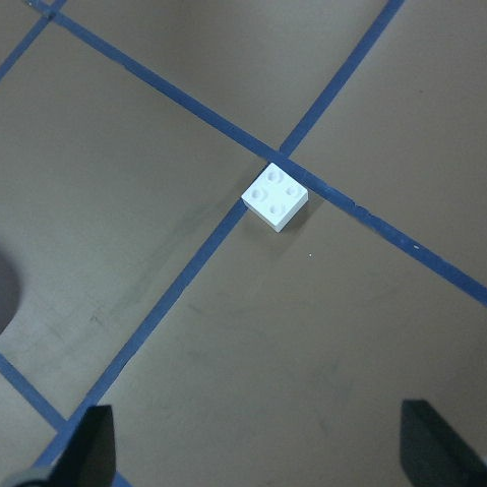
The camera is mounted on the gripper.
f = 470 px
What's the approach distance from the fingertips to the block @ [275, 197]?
160 mm

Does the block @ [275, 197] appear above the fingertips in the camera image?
Yes

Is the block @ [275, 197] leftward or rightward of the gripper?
Right

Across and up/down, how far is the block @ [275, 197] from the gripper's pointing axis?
23 mm right and 73 mm up

